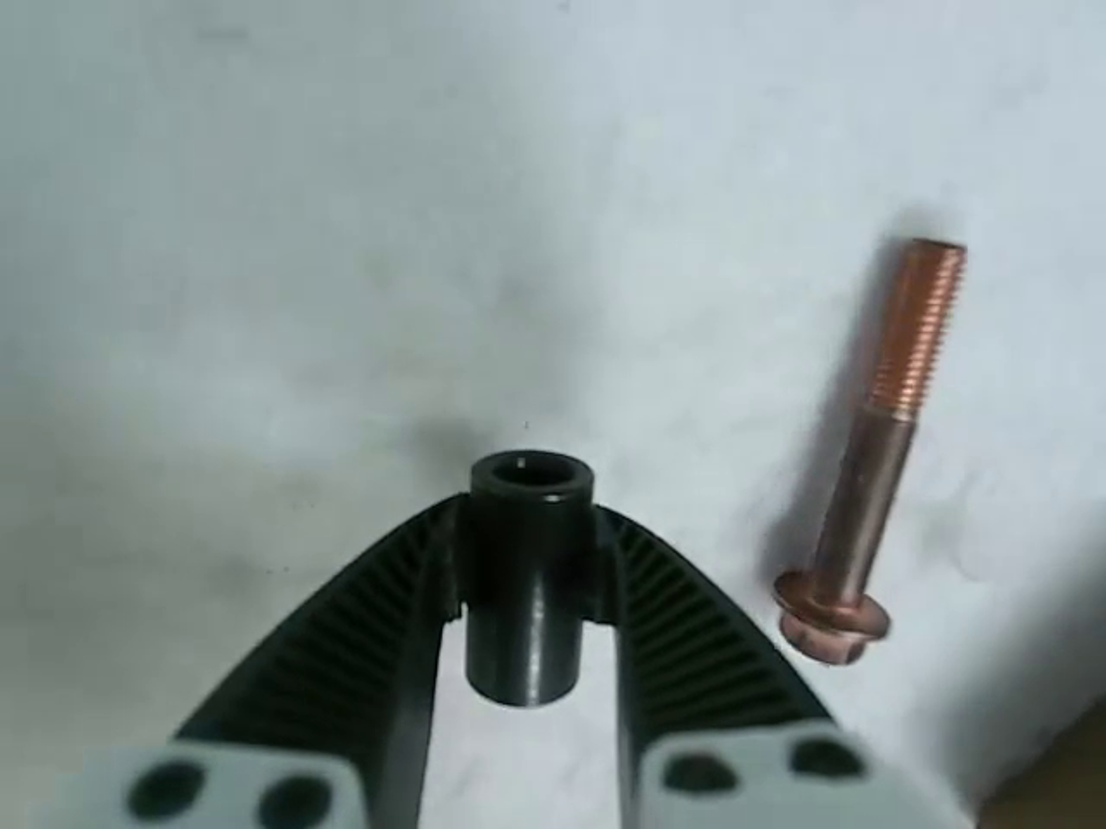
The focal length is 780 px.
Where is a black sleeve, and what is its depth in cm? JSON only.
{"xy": [527, 596], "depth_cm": 12.0}
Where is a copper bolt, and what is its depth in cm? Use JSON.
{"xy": [873, 460], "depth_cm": 12.9}
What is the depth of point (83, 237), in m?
0.129
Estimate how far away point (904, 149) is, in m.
0.123
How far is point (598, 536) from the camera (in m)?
0.123
